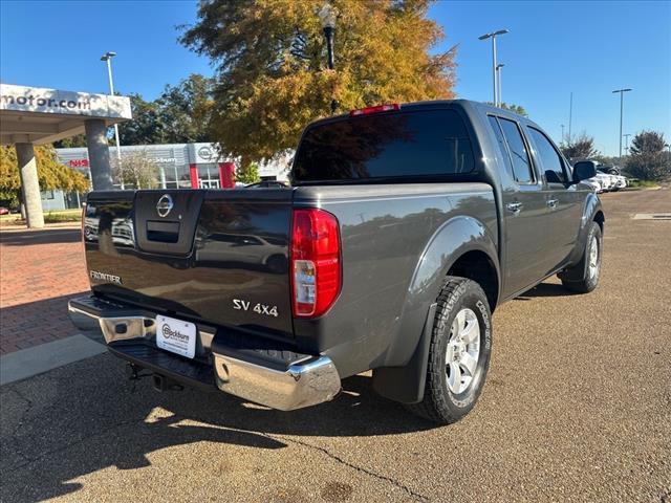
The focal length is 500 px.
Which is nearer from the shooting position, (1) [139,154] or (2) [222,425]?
(2) [222,425]

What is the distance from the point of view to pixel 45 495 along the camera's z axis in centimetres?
262

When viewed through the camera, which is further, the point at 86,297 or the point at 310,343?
the point at 86,297

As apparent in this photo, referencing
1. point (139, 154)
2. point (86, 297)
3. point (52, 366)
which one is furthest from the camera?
point (139, 154)

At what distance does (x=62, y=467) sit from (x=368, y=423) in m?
1.80

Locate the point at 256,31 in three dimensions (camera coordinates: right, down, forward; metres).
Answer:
(-1.93, -5.36, 12.20)

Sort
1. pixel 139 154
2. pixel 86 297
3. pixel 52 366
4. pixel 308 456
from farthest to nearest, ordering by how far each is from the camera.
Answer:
pixel 139 154 → pixel 52 366 → pixel 86 297 → pixel 308 456

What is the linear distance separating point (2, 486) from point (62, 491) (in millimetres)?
368

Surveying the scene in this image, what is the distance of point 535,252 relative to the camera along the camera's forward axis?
4.19 meters

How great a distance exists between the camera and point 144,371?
3920 mm

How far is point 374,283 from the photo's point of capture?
7.81 ft

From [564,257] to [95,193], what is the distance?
4.27 metres

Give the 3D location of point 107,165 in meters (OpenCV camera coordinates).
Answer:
(-7.22, -2.74, 15.83)

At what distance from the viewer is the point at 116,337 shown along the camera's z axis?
298 centimetres

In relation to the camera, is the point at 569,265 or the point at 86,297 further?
the point at 569,265

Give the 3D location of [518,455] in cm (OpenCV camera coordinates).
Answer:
(99, 110, 270)

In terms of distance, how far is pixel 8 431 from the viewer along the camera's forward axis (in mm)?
3312

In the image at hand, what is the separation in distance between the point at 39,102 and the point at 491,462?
1534 cm

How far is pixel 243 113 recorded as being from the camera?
11.9m

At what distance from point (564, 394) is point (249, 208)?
251cm

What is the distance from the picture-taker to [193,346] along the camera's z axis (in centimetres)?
264

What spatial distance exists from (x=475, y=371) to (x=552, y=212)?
195 cm

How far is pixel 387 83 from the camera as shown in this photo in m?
12.6
